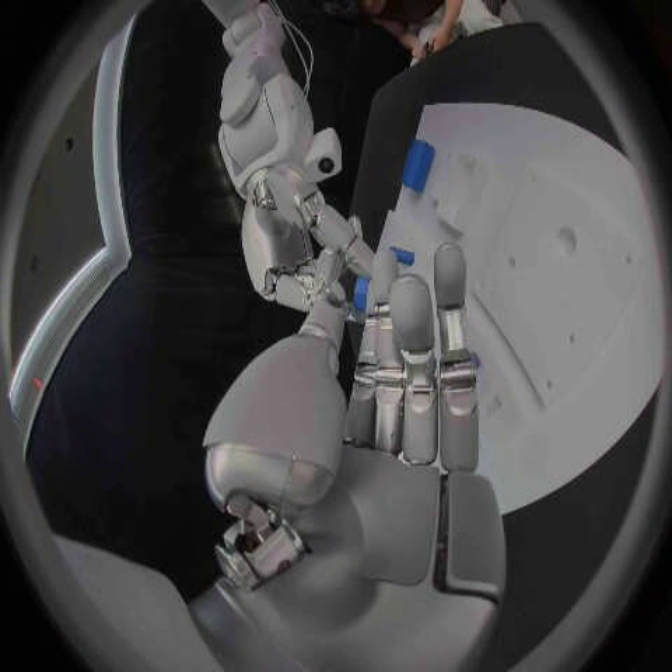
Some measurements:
Query: Estimate the camera's range to the point at (227,368). Report lengths in millimetres.
Result: 874 mm
Query: Estimate the camera's range to the point at (476,289). Report lengths in millimetres.
Result: 154 mm
Query: Estimate the camera's range to the point at (210,212). Report lengths in millimetres.
Result: 942 mm
Query: Estimate the camera's range to the point at (494,235). Report lengths in millimetres.
Result: 132 mm
Query: Estimate the camera's range to the point at (452,223). Report lengths in millimetres.
Result: 167 mm
